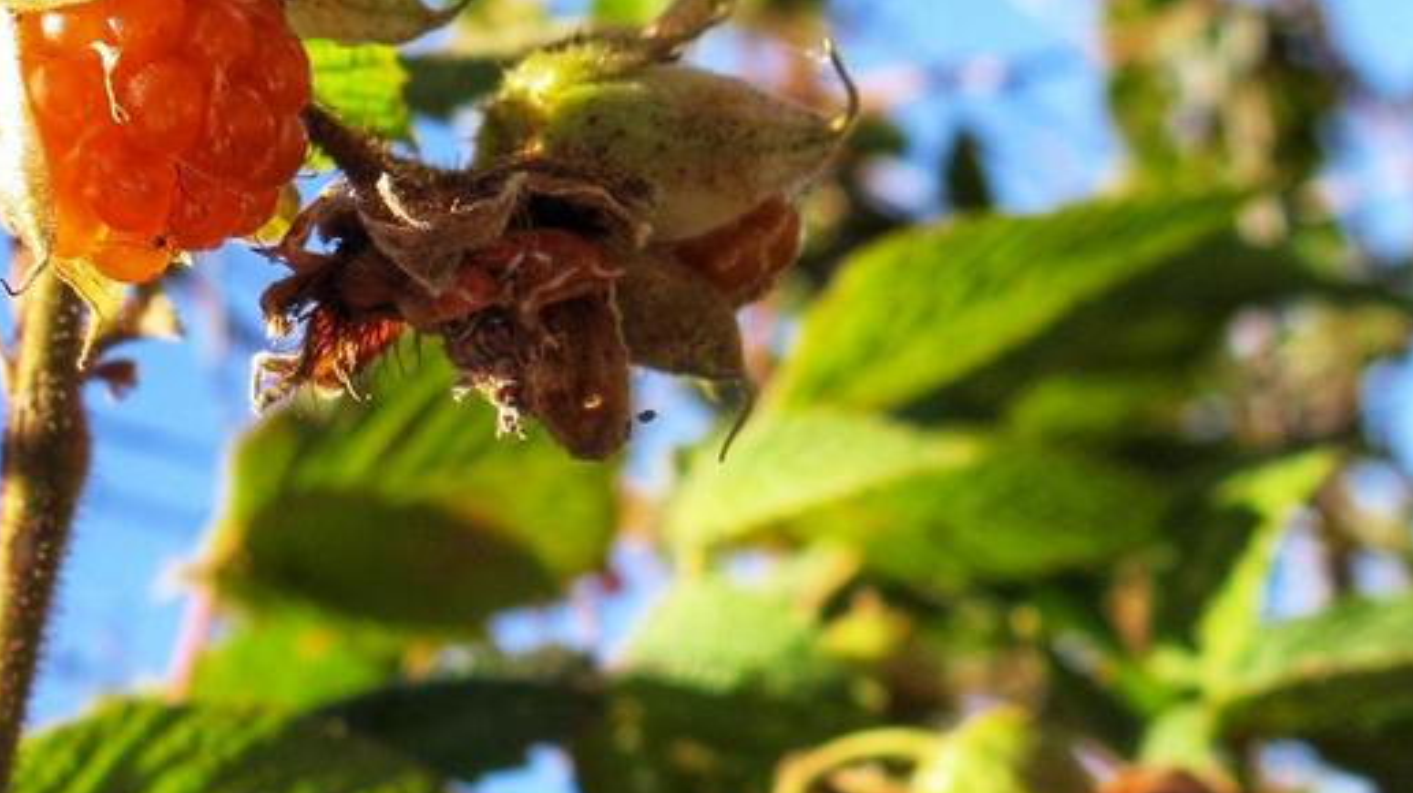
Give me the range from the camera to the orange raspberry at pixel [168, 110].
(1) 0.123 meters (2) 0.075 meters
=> 1
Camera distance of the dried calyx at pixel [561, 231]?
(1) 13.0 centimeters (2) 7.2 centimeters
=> 1
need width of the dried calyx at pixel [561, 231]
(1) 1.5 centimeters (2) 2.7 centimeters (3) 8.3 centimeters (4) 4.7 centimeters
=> 1
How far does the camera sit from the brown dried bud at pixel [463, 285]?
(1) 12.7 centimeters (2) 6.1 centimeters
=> 1
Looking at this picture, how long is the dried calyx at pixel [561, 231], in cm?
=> 2.6 centimeters
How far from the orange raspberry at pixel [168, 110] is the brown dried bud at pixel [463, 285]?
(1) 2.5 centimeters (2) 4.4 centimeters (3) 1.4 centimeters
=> 3
